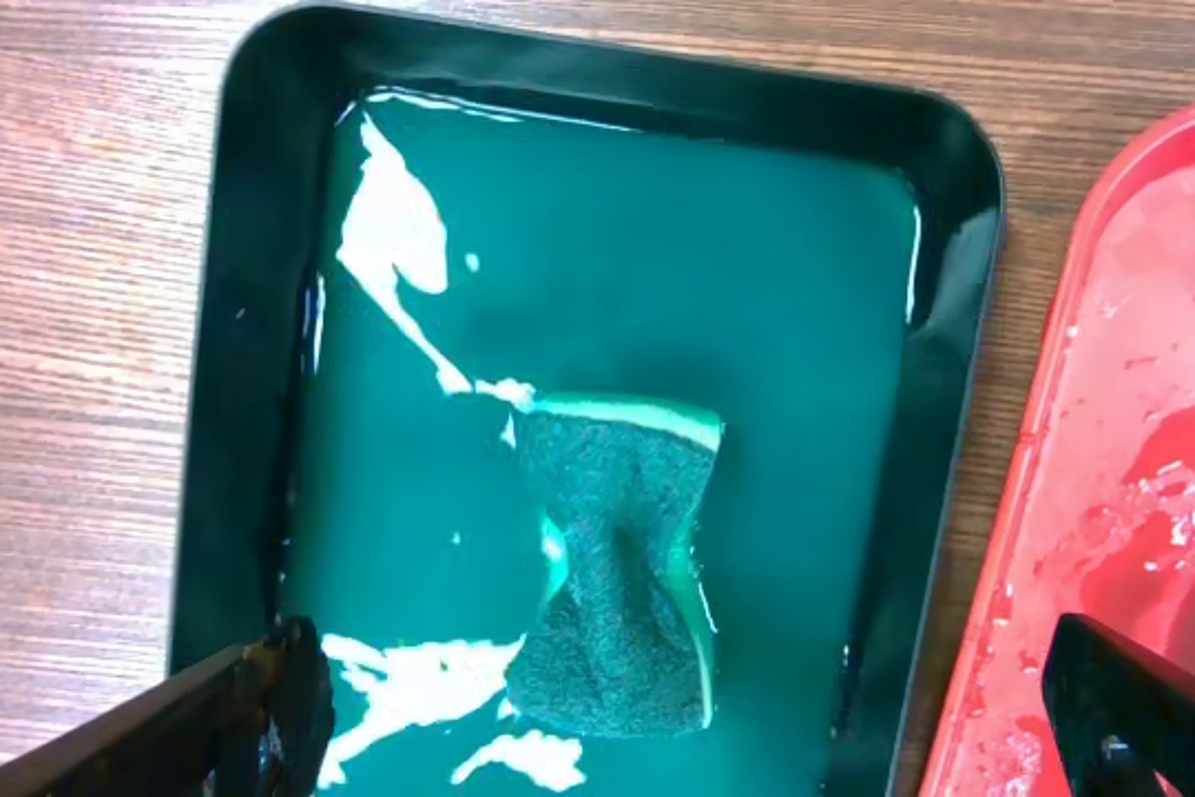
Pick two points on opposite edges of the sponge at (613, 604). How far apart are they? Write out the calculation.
Real size ≈ 9.1 cm
Opposite edges: (610, 736), (619, 398)
Apparent size = √((619 - 610)² + (736 - 398)²) = 338 px
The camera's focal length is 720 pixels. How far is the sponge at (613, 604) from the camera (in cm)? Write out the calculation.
Distance = focal length × real size / apparent size = 720 × 9.1 / 338 = 19.4 cm
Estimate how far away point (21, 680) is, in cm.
22.6
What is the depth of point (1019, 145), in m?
0.206
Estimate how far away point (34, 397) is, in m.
0.218
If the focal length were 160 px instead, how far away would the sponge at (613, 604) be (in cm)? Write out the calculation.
Distance = focal length × real size / apparent size = 160 × 9.1 / 338 = 4.3 cm
